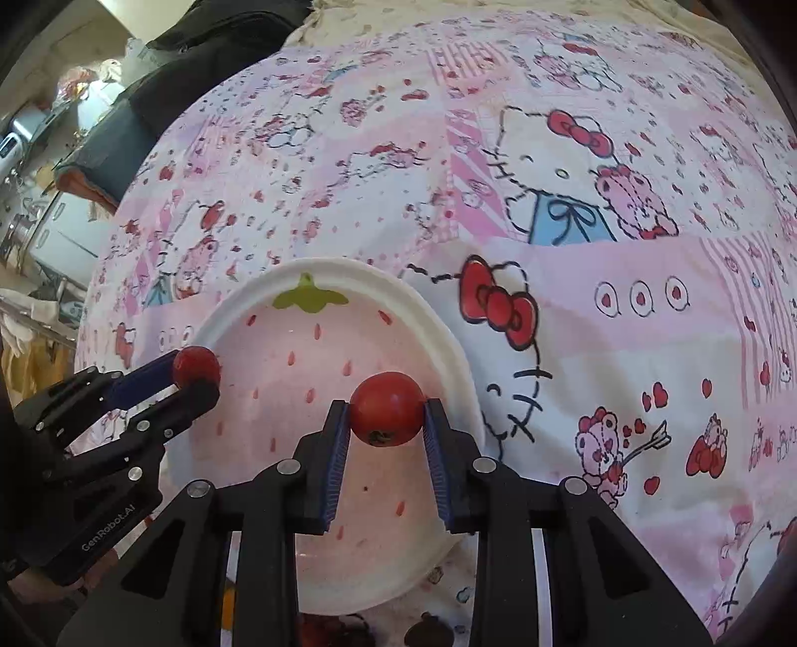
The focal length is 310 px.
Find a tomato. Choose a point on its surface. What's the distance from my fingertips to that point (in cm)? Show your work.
Where the fingertips would meet: pixel (388, 415), depth ≈ 12.9 cm
Tomato: pixel (386, 407), depth ≈ 11.0 cm
Forward = object depth - fingertip depth = 11.0 - 12.9 = -1.9 cm
Right of the fingertips ≈ -0.1 cm
Down from the fingertips ≈ -0.8 cm
Total distance = √(forward² + right² + down²) = √((-1.9)² + (-0.1)² + (-0.8)²) = 2.1 cm
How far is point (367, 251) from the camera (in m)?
0.171
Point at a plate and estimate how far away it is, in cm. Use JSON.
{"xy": [308, 329], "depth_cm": 18.2}
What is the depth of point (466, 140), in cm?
18.1
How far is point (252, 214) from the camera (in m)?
0.227
